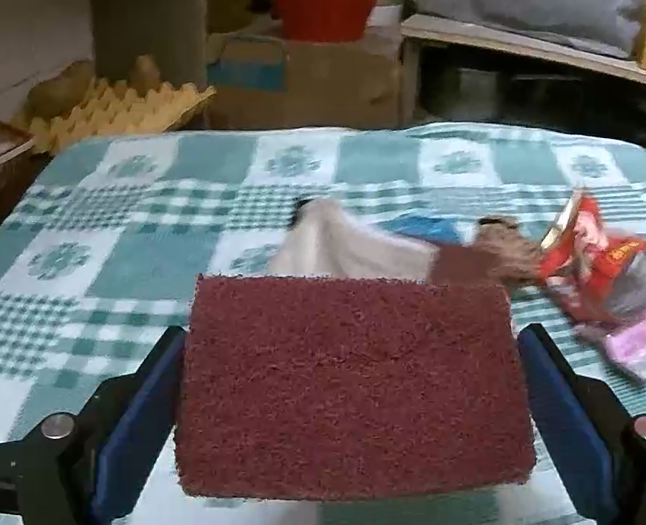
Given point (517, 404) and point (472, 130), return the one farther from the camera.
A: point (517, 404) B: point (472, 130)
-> B
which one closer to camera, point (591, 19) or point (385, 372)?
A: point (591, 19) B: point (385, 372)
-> B
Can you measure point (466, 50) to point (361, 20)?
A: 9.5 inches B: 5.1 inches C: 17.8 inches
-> A
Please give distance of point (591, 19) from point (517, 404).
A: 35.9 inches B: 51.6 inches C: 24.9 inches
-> A
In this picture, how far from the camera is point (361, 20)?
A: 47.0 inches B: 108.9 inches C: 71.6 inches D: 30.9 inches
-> D
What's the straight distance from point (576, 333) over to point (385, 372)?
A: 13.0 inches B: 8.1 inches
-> B
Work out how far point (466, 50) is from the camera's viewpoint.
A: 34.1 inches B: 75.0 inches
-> A
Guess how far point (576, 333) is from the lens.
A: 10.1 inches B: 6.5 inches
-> A
